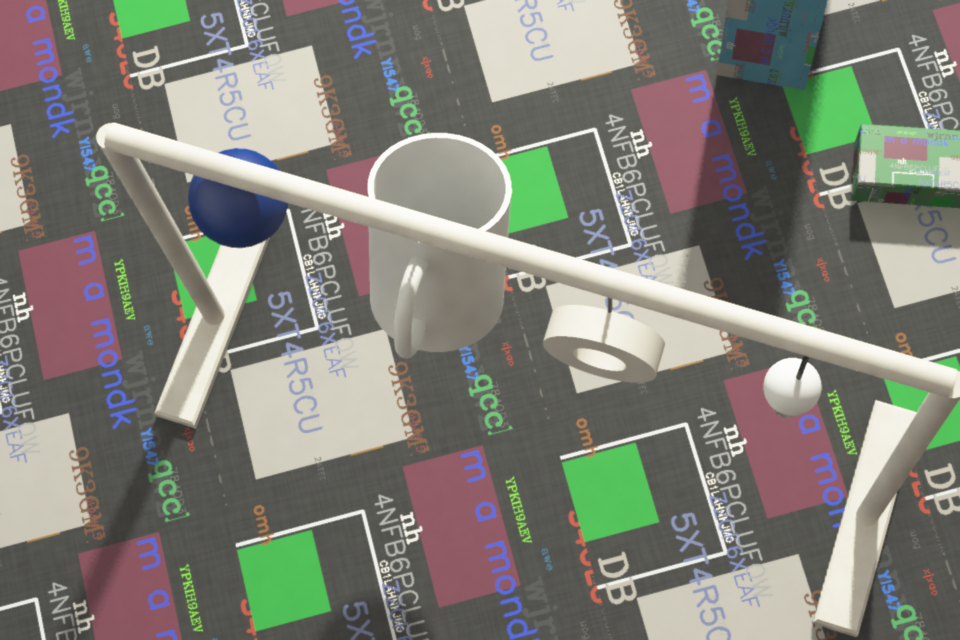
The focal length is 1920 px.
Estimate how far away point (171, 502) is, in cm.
133.5
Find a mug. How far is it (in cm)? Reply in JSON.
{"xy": [427, 272], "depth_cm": 108.1}
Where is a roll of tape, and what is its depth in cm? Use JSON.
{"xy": [604, 343], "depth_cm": 106.1}
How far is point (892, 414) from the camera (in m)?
1.316
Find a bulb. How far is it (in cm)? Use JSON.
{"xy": [791, 389], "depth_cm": 106.7}
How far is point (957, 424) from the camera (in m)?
1.323
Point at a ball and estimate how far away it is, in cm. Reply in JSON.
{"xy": [235, 207], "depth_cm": 106.3}
